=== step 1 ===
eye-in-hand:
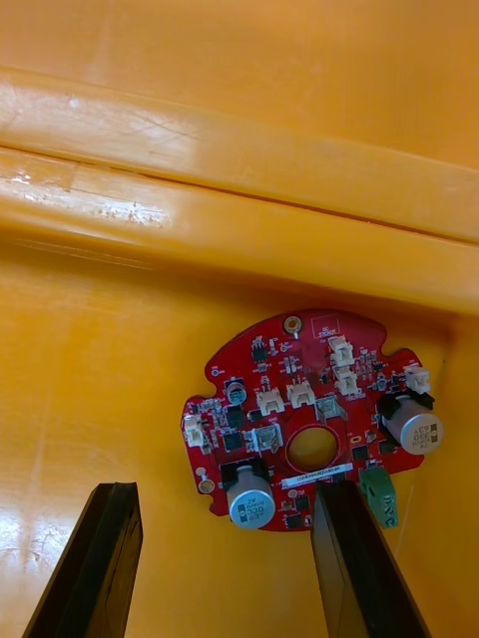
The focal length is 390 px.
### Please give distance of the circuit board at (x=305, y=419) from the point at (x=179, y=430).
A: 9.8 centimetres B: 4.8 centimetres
B

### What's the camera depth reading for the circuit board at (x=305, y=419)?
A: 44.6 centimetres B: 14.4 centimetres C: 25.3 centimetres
B

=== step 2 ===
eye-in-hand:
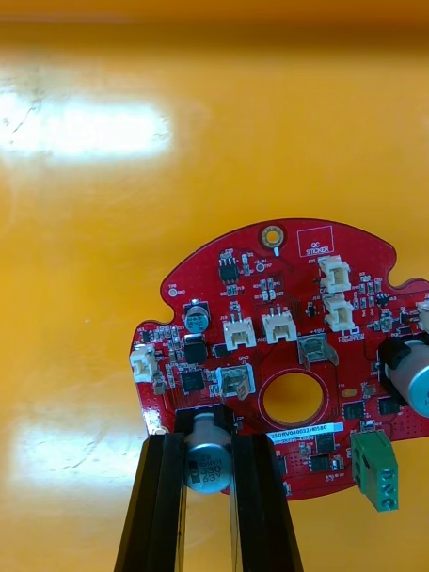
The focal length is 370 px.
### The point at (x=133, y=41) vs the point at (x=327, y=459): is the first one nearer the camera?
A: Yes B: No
A

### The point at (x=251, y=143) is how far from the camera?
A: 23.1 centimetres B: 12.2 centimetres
B

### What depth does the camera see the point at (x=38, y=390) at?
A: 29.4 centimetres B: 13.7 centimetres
B

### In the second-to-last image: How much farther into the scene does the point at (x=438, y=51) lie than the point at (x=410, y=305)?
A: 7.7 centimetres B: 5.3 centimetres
B

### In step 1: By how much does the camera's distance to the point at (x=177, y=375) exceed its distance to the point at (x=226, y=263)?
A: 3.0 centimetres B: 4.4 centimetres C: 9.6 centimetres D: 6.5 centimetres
D

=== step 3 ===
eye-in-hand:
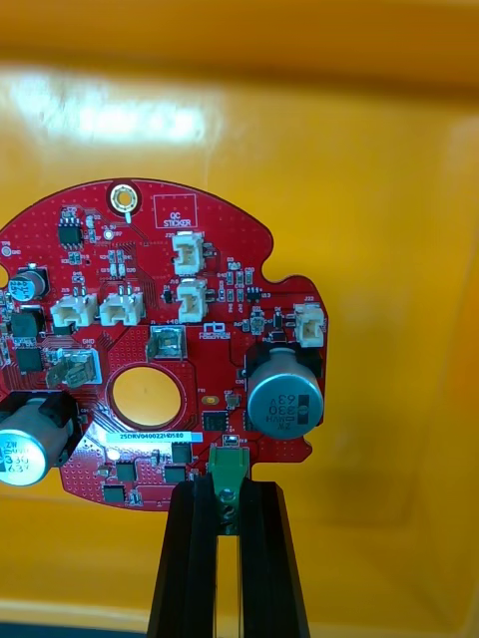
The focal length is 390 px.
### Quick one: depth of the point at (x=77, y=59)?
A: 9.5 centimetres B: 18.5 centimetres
B

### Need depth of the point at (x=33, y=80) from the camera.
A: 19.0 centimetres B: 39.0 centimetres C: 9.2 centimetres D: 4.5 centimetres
A

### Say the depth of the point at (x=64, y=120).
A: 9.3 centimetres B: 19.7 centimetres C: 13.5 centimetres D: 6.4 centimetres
B

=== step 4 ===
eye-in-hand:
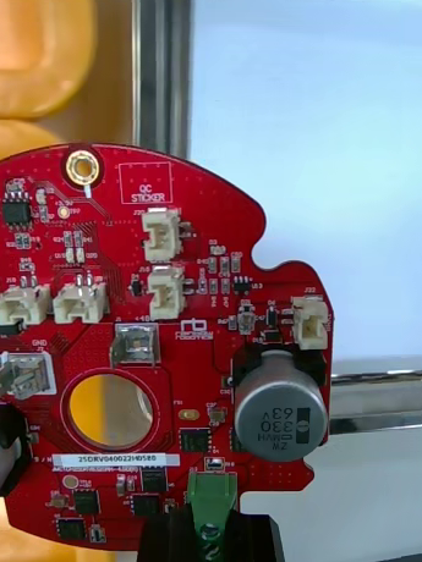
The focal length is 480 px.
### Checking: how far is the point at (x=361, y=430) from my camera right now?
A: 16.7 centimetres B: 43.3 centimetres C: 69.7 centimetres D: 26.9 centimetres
D

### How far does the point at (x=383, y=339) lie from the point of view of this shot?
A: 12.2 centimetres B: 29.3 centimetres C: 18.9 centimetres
B

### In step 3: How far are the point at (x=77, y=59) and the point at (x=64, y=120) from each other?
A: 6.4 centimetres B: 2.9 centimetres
B

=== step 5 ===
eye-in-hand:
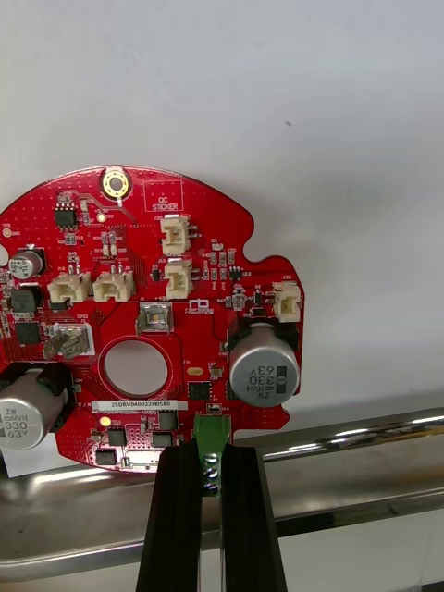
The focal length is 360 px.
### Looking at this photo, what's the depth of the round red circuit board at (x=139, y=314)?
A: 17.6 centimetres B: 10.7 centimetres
B

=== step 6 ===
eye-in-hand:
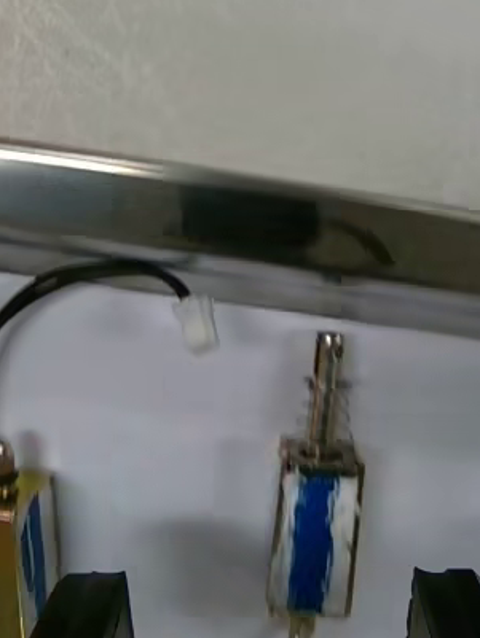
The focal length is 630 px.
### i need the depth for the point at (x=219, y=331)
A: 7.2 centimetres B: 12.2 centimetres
B

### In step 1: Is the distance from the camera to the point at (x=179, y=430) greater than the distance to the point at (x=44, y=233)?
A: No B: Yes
B

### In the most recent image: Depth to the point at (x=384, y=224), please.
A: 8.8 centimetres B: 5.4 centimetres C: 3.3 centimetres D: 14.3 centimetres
A

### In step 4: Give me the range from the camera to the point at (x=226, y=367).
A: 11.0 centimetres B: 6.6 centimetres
A

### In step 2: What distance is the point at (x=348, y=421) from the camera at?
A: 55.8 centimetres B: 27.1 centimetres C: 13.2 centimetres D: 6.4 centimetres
C

